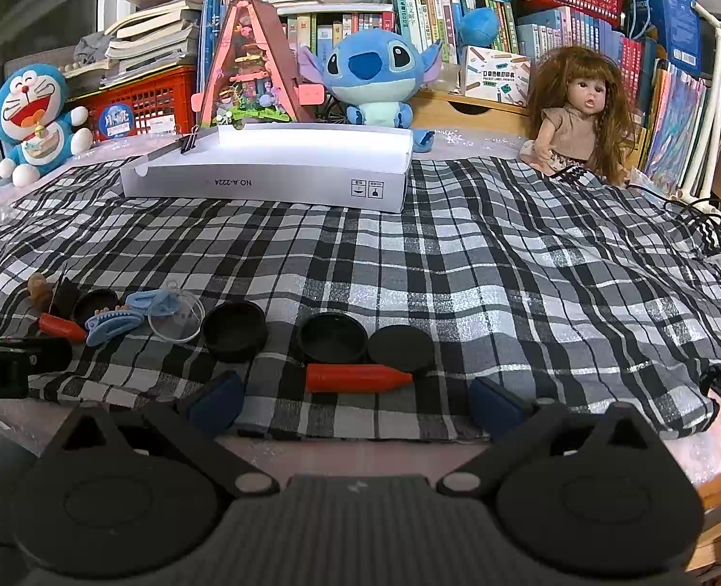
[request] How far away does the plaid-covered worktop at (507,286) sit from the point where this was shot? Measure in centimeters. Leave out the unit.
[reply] 21
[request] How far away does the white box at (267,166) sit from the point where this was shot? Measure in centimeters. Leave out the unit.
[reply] 28
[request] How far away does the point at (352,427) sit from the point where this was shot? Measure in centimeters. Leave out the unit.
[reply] 14
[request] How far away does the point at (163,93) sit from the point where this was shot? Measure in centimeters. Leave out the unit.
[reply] 51
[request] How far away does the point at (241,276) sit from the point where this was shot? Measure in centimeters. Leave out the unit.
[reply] 21
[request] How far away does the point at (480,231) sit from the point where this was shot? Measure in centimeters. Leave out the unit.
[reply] 26
